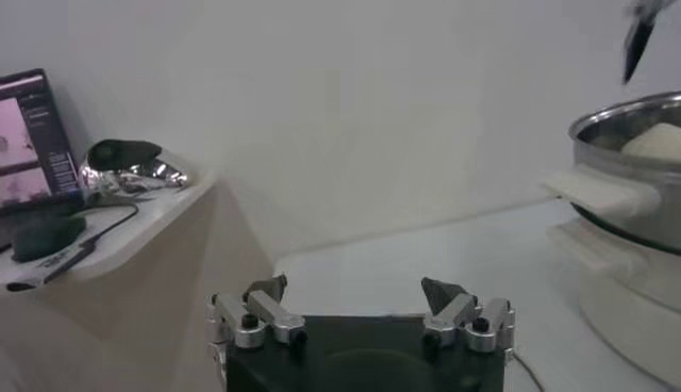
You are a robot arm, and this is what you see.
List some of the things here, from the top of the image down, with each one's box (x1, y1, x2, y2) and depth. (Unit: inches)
- metal steamer pot: [544, 92, 681, 255]; 10.4 in
- shiny silver object: [569, 92, 681, 250]; 15.8 in
- white electric cooking pot: [545, 93, 681, 388]; 11.5 in
- dark green object: [86, 140, 162, 172]; 23.9 in
- shiny silver object: [79, 149, 193, 195]; 25.0 in
- dark green object: [12, 217, 86, 262]; 17.3 in

